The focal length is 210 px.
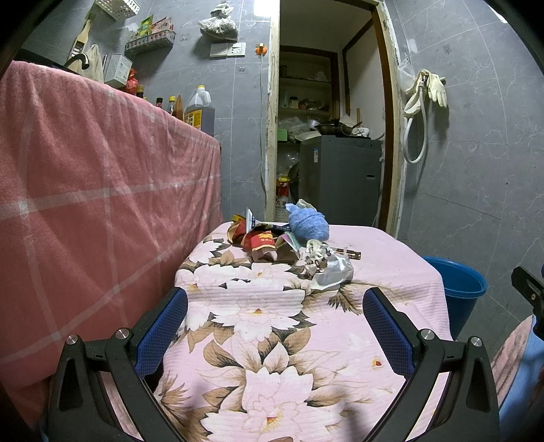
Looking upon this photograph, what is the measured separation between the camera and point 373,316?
0.09 m

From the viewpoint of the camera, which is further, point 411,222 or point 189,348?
point 411,222

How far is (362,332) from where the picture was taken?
19.3 centimetres

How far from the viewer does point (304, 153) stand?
157.8 cm

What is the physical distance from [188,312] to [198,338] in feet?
0.16

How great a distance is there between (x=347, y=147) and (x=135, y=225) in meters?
1.36

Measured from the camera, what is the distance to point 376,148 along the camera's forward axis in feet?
4.25

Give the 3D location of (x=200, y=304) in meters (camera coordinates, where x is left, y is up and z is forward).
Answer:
(0.094, -0.096, 0.244)

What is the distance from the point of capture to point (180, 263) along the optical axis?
0.36m

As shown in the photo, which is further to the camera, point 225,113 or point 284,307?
point 225,113

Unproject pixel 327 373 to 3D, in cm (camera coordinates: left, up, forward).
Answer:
(-4.7, -12.5, 14.6)

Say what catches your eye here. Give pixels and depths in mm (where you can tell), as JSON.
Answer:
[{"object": "grey appliance", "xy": [340, 177], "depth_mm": 1322}, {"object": "pink floral table", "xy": [272, 340], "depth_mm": 187}, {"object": "crumpled white wrapper", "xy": [328, 267], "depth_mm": 253}, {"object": "thin brown stick", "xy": [347, 252]}, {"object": "open doorway", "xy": [326, 119]}, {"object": "blue cloth ball", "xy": [308, 223], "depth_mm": 388}]

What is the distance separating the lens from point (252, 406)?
4.50 inches

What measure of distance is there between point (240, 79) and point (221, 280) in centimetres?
91.2

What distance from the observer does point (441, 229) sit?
786mm

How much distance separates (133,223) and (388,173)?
4.050ft

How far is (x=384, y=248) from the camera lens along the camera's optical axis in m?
0.40

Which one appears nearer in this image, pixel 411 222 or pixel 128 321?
pixel 128 321
